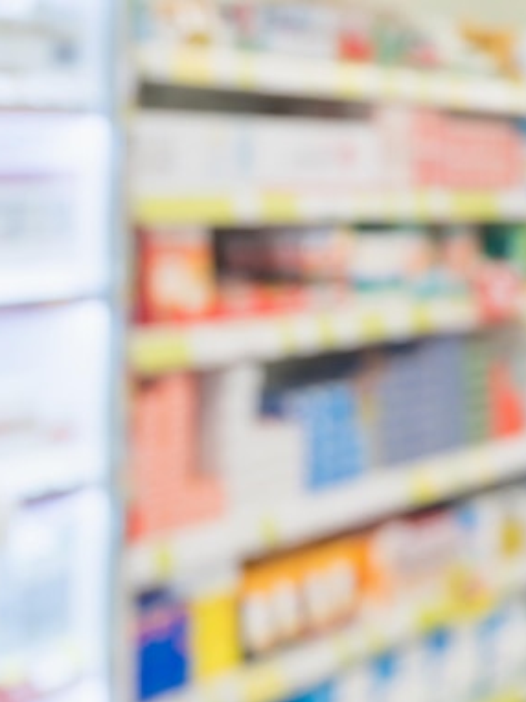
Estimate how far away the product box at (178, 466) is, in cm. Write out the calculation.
Opposite edges: (145, 379), (177, 527)
Real size ≈ 28.5 cm
Size in the image = sqrt((177 - 145)^2 + (527 - 379)^2) = 151 px
Focal length ≈ 1690 px
Depth = focal length * real size / size in the image = 1690 * 28.5 / 151 = 319.0 cm
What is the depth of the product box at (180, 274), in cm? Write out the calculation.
Opposite edges: (176, 226), (176, 322)
Real size ≈ 18.2 cm
Size in the image = 322 - 226 = 96 px
Depth = focal length * real size / size in the image = 1690 * 18.2 / 96 = 320.4 cm
